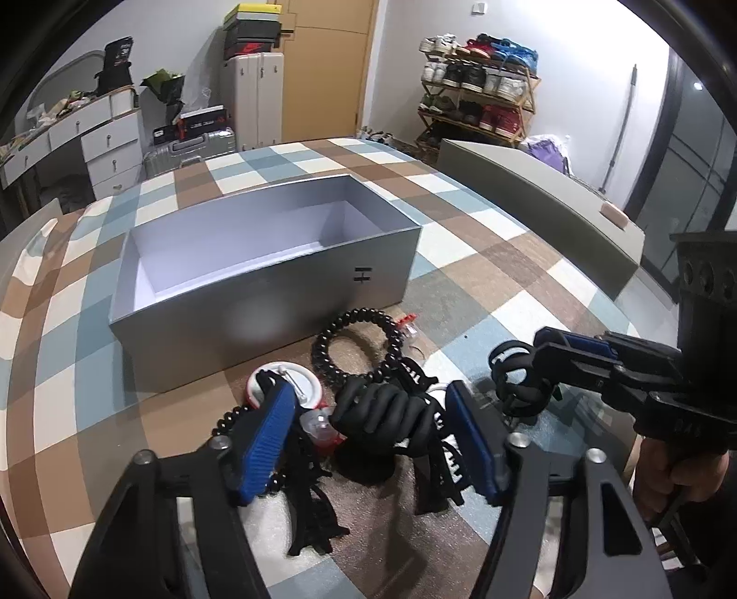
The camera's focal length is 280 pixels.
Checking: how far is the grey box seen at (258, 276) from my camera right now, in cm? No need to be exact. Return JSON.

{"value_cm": 13}

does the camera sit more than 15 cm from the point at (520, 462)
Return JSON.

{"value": false}

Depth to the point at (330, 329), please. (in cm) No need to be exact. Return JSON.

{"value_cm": 18}

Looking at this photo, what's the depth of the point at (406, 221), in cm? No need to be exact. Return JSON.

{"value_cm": 17}

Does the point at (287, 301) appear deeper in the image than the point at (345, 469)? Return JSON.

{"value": true}

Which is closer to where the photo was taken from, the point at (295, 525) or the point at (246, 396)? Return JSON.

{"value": "point at (295, 525)"}

